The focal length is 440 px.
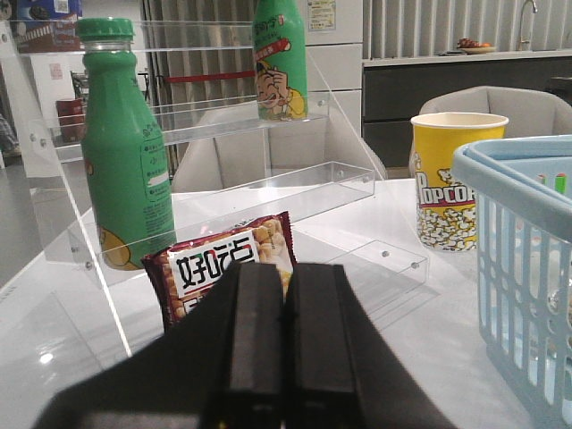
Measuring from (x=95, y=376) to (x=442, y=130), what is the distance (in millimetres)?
539

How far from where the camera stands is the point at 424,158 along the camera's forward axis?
0.583 meters

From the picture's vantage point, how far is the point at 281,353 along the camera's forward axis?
0.080 meters

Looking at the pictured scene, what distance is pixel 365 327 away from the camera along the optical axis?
8.7 centimetres

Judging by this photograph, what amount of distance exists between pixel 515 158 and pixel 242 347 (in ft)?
1.289

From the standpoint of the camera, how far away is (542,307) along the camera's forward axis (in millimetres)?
296

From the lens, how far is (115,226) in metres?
0.362

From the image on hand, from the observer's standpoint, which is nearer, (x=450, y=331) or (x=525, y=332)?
(x=525, y=332)

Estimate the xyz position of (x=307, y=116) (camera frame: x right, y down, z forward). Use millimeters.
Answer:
(27, -101, 568)

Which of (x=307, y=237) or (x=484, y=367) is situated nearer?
(x=484, y=367)

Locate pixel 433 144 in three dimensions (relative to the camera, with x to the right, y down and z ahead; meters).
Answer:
(0.188, -0.064, 0.562)

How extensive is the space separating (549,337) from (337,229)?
1.379 feet

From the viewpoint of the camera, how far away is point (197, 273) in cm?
35.4

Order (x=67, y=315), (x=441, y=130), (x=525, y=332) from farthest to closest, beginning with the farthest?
(x=441, y=130) > (x=67, y=315) > (x=525, y=332)

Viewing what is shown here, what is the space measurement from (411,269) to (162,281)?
0.335 metres

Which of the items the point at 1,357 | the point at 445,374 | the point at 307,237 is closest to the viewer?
the point at 445,374

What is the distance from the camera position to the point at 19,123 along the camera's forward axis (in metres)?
0.438

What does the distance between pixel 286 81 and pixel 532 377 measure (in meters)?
0.388

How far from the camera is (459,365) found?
39.0cm

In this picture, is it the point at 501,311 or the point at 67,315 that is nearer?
the point at 501,311

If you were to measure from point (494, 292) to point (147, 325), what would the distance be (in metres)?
0.345

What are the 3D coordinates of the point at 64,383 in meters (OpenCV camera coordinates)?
(-0.197, 0.168, 0.393)

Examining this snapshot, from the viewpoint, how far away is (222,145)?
1.053m
